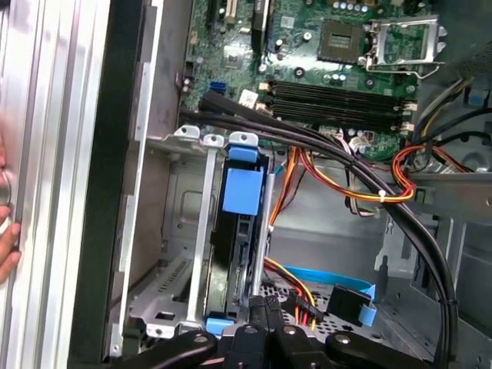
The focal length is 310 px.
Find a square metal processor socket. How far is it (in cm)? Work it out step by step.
Location: (340, 38)
Edge pixels: (338, 62), (344, 23)
Apparent span = √((344 - 338)² + (62 - 23)²) = 39 px
Physical span ≈ 4.1 cm
Depth = focal length × physical span / apparent span = 310 × 4.1 / 39 = 32.6 cm
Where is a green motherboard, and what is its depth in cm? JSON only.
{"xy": [221, 57], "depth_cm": 31.7}
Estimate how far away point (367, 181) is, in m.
0.25
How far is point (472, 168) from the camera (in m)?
0.33
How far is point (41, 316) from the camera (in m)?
0.34
